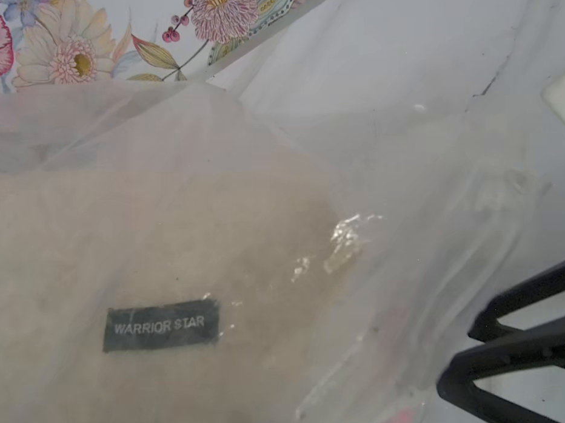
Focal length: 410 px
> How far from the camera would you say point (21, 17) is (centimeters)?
About 39.4 cm.
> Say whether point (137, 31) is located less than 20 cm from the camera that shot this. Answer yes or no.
No
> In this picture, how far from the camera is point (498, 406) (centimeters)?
Maybe 16.2 cm.
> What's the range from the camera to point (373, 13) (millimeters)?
Looks like 461 mm.
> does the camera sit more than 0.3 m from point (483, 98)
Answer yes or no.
Yes
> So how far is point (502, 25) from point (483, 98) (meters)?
Roughly 0.087 m.
